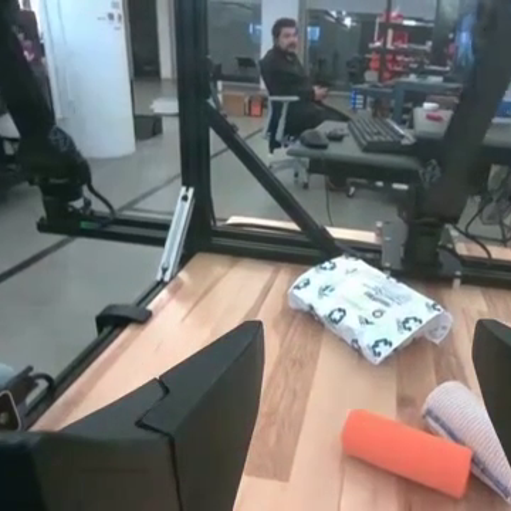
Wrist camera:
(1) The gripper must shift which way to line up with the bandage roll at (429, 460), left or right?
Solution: It's right for the bandage roll at (429, 460).
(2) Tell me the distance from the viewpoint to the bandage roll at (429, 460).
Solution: 367 mm or so.
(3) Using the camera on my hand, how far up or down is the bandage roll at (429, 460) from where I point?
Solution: It's 224 mm down.
